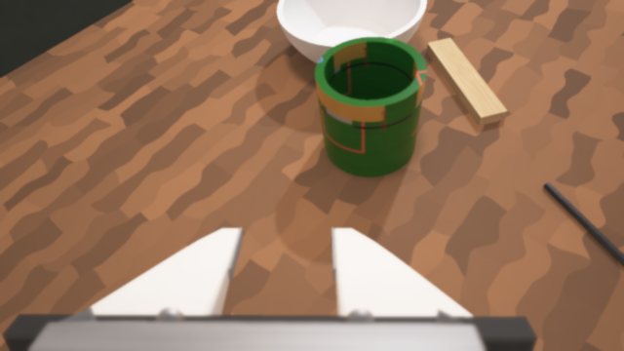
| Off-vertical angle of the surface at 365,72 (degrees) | 1° |
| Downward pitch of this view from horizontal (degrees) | 51° |
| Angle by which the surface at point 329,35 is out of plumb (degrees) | 90° |
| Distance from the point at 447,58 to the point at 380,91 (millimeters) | 63 millimetres |
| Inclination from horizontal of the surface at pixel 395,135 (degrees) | 89° |
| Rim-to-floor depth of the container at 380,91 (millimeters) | 46 millimetres |
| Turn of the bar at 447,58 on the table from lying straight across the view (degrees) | 77° |
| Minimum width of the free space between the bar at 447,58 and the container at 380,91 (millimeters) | 36 millimetres |
